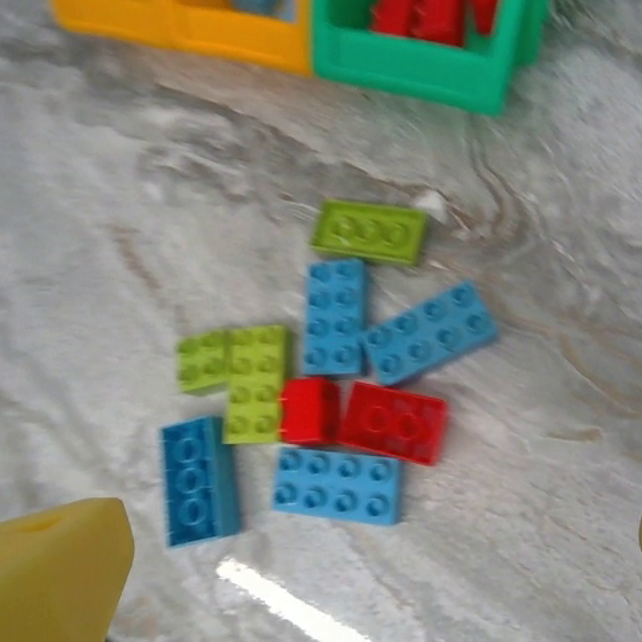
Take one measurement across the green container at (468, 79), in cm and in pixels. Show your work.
Real span ≈ 13.1 cm
Edges: (313, 56), (535, 56)
Apparent span = 535 − 313 = 222 px
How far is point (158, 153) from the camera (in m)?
0.378
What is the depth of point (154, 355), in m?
0.330
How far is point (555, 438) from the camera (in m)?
0.252
